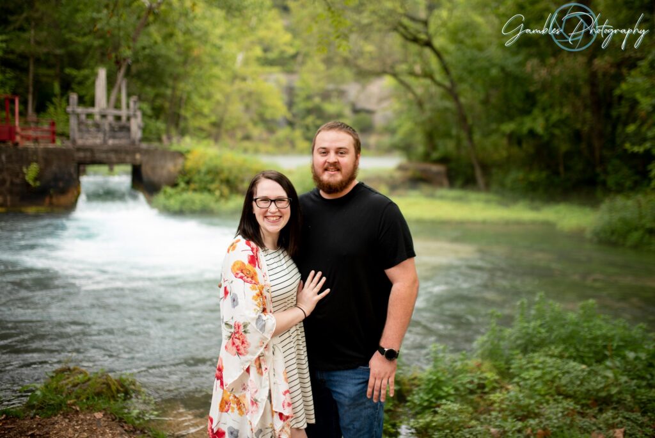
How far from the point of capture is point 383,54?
2398 centimetres

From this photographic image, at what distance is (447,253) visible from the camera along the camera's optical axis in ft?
41.4

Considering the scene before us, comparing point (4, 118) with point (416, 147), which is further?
point (416, 147)

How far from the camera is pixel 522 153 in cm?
2492

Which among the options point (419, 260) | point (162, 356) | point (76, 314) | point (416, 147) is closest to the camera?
point (162, 356)

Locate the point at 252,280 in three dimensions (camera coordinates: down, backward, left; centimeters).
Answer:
(29, -250, 35)

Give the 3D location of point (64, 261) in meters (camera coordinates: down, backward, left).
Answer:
(0.78, -9.84, 4.82)

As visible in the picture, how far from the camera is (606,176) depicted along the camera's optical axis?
2053cm

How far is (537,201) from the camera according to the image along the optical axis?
70.6ft

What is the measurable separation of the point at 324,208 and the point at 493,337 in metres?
3.82

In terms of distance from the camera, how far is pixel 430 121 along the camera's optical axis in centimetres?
2662

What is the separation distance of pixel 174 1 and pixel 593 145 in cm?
1687

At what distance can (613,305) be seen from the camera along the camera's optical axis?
852cm

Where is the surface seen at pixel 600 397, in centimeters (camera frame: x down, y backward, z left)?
(152, -456, -232)

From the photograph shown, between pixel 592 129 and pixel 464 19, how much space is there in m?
7.08

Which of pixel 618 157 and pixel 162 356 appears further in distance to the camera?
pixel 618 157

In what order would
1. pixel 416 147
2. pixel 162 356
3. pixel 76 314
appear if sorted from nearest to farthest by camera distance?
pixel 162 356, pixel 76 314, pixel 416 147

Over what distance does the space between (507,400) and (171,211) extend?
46.2ft

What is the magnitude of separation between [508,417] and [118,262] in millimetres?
8431

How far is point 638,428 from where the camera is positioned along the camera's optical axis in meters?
3.97

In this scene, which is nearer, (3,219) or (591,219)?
(3,219)

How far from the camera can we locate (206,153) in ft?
61.3

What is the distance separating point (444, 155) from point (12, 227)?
21197mm
